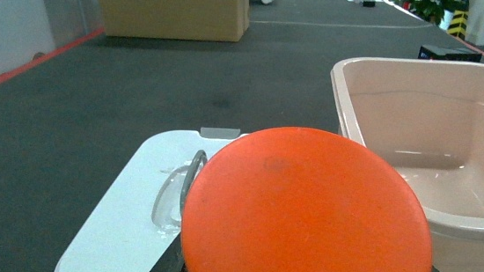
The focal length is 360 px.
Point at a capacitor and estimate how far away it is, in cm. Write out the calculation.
Pixel: (306, 240)
Edge pixels: (182, 242), (431, 242)
Span in pixels = 431 - 182 = 249 px
Physical span ≈ 4.5 cm
Depth = focal length × physical span / span in pixels = 360 × 4.5 / 249 = 6.5 cm
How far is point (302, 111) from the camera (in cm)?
71.0
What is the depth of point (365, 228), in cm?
6.3
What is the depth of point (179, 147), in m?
0.548
